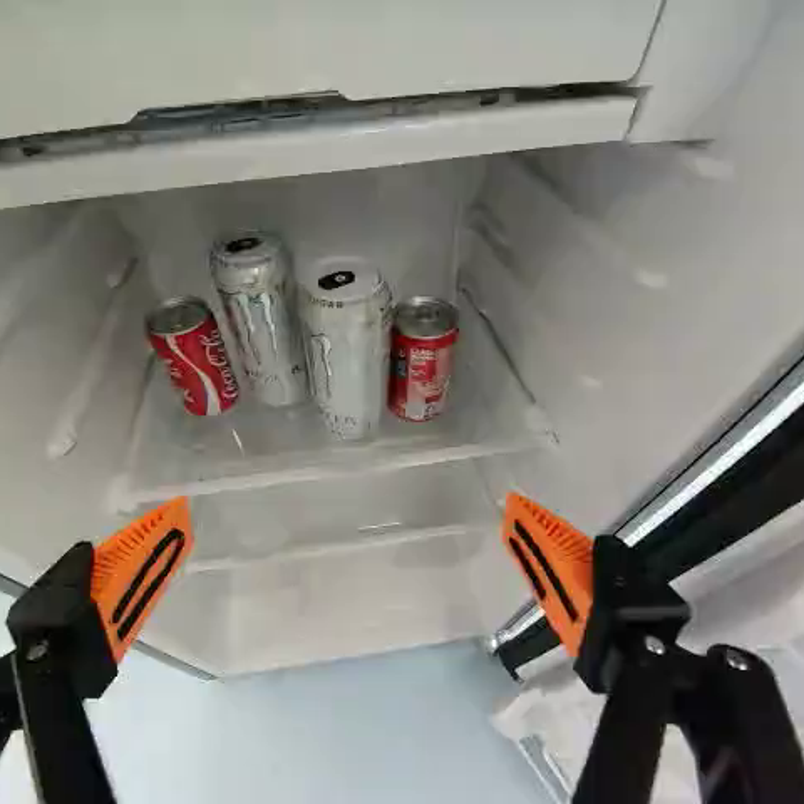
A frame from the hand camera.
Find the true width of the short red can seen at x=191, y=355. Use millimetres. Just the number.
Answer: 51
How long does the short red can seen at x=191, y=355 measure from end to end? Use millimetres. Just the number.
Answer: 110
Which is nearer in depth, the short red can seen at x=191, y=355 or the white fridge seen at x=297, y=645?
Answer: short red can
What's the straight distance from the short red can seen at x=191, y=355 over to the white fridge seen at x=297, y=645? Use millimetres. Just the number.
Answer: 474
